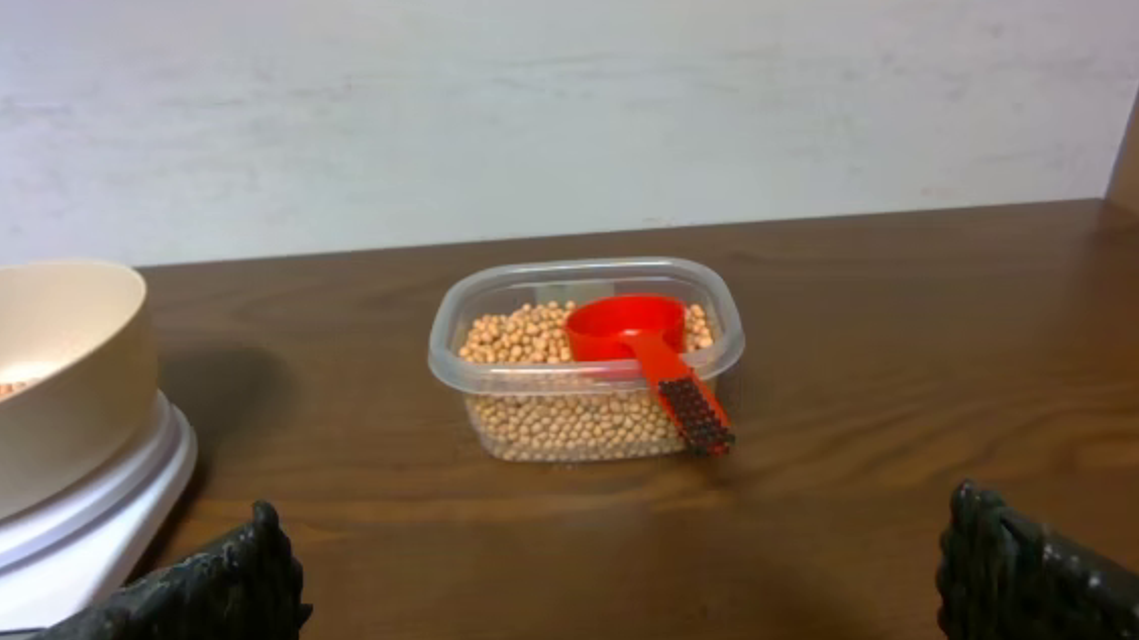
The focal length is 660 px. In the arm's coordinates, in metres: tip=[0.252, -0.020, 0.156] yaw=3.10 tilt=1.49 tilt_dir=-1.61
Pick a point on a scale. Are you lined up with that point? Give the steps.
Scale: pixel (51, 558)
Spot straight below the gripper: below the image
Gap right in the image ≈ -0.249 m
Gap up in the image ≈ 0.134 m
Image right, in the arm's axes = (cos(yaw), sin(yaw)) = (cos(3.10), sin(3.10)) = (-0.999, 0.042)
Image up, in the arm's axes = (-sin(yaw), cos(yaw)) = (-0.042, -0.999)
Move = gap right · image right + gap up · image up = -0.249 · (-0.999, 0.042) + 0.134 · (-0.042, -0.999) = (0.243, -0.144) m
New position = tip + move = (0.252, -0.020) + (0.243, -0.144) = (0.495, -0.164) m
Length of the move = √(0.243² + (-0.144)²) = 0.282 m
Lined up (within 0.02 m)? 0.282 ≥ 0.02, so no
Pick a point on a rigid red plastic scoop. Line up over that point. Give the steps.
Rigid red plastic scoop: pixel (647, 338)
Spot straight below the gripper: below the image
Gap right in the image ≈ 0.016 m
Gap up in the image ≈ 0.210 m
Image right, in the arm's axes = (cos(yaw), sin(yaw)) = (cos(3.10), sin(3.10)) = (-0.999, 0.042)
Image up, in the arm's axes = (-sin(yaw), cos(yaw)) = (-0.042, -0.999)
Move = gap right · image right + gap up · image up = 0.016 · (-0.999, 0.042) + 0.210 · (-0.042, -0.999) = (-0.025, -0.209) m
New position = tip + move = (0.252, -0.020) + (-0.025, -0.209) = (0.227, -0.229) m
Length of the move = √((-0.025)² + (-0.209)²) = 0.210 m
Already lined up (within 0.02 m)? 0.210 ≥ 0.02, so no
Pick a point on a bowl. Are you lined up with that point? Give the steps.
Bowl: pixel (55, 313)
Spot straight below the gripper: below the image
Gap right in the image ≈ -0.307 m
Gap up in the image ≈ 0.250 m
Image right, in the arm's axes = (cos(yaw), sin(yaw)) = (cos(3.10), sin(3.10)) = (-0.999, 0.042)
Image up, in the arm's axes = (-sin(yaw), cos(yaw)) = (-0.042, -0.999)
Move = gap right · image right + gap up · image up = -0.307 · (-0.999, 0.042) + 0.250 · (-0.042, -0.999) = (0.296, -0.263) m
New position = tip + move = (0.252, -0.020) + (0.296, -0.263) = (0.548, -0.283) m
Length of the move = √(0.296² + (-0.263)²) = 0.396 m
Lined up (within 0.02 m)? 0.396 ≥ 0.02, so no
